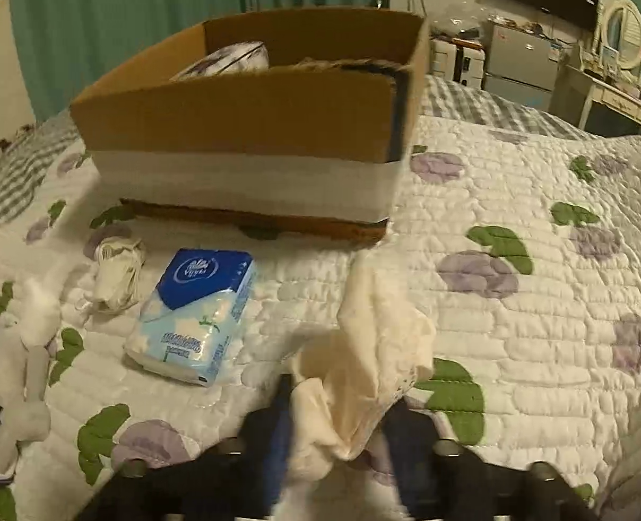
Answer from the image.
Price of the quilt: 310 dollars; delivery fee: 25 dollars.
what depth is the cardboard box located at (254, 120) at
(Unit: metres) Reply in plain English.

The cardboard box located at (254, 120) lies at roughly 0.137 m from the camera.

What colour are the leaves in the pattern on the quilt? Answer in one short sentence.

The leaves on the quilt are green.

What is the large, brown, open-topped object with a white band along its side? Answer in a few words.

A cardboard box.

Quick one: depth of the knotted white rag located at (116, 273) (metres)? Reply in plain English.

The knotted white rag located at (116, 273) is at a depth of 0.170 m.

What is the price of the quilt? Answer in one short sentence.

The quilt costs 310 dollars.

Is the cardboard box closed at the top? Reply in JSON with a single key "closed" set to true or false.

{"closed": false}

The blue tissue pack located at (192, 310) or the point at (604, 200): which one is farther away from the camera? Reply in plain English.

Ranking the blue tissue pack located at (192, 310) and the point at (604, 200) by depth, the farther comes out as the point at (604, 200).

